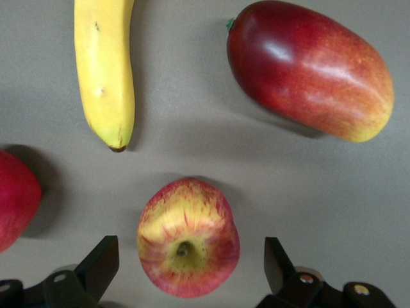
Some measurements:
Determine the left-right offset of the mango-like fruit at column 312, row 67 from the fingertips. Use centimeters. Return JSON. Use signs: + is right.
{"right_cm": 7.1}
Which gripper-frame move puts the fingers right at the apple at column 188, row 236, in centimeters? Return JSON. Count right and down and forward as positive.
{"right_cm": 0.0, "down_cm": -1.6, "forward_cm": -1.6}
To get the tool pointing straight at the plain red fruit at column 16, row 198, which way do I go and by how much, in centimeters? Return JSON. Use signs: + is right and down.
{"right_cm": -11.7, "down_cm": -3.4}
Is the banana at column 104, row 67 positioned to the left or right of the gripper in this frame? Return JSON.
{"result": "left"}
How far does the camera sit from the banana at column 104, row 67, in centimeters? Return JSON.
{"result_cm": 15.8}
